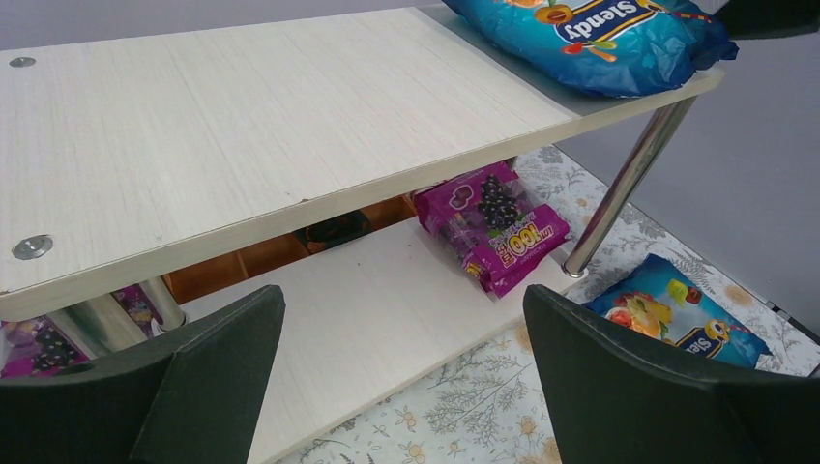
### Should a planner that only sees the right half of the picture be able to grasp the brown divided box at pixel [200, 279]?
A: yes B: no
B

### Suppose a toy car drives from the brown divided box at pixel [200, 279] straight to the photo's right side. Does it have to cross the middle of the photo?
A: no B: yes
B

